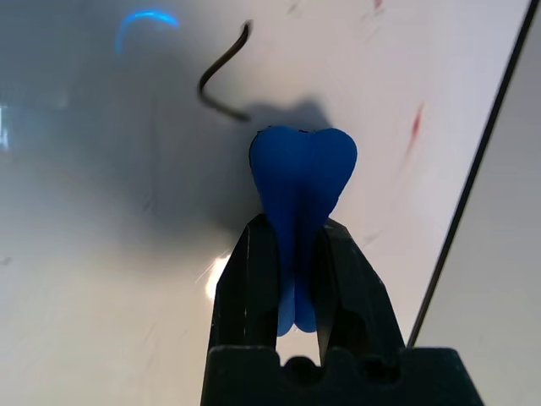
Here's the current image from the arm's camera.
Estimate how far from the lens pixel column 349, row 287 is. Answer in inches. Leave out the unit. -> 3.4
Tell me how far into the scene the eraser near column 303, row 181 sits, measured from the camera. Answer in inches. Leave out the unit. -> 4.3
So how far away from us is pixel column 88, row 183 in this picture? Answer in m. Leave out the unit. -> 0.110
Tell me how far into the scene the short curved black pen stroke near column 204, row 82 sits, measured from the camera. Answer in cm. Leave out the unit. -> 11.0
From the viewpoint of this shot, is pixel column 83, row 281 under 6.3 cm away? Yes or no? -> No.
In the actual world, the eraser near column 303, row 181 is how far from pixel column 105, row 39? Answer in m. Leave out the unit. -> 0.074
